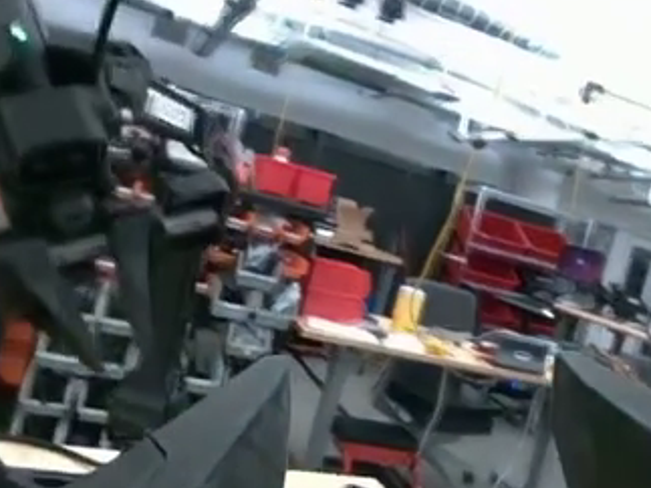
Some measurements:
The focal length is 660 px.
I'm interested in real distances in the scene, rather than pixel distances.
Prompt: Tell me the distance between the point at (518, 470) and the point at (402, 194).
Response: around 1992 millimeters

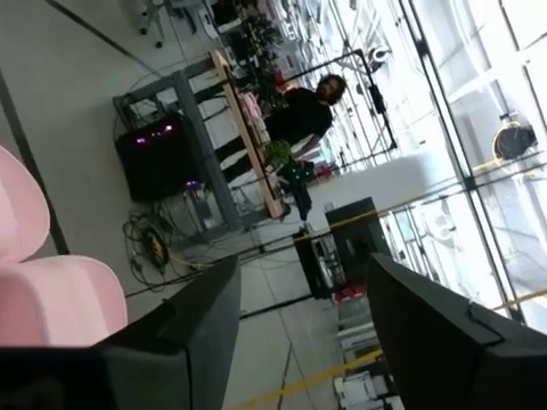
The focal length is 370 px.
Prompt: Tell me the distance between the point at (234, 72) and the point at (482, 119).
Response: around 2298 millimeters

